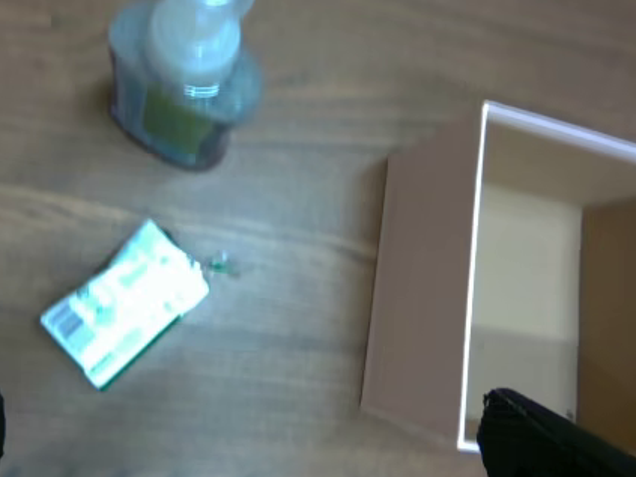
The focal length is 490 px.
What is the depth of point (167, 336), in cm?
31.3
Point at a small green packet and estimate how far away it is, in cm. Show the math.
Pixel: (104, 322)
Endpoints: (69, 354), (183, 252)
Apparent size = √((183 - 69)² + (354 - 252)²) = 153 px
Physical size ≈ 8.6 cm
Distance = focal length · physical size / apparent size = 490 · 8.6 / 153 = 27.5 cm
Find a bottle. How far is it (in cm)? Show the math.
Pixel: (188, 83)
Endpoints: (113, 67), (256, 63)
Apparent size = √((256 - 113)² + (67 - 63)²) = 143 px
Physical size ≈ 7.2 cm
Distance = focal length · physical size / apparent size = 490 · 7.2 / 143 = 24.7 cm
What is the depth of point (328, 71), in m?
0.371
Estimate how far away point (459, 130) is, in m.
0.291
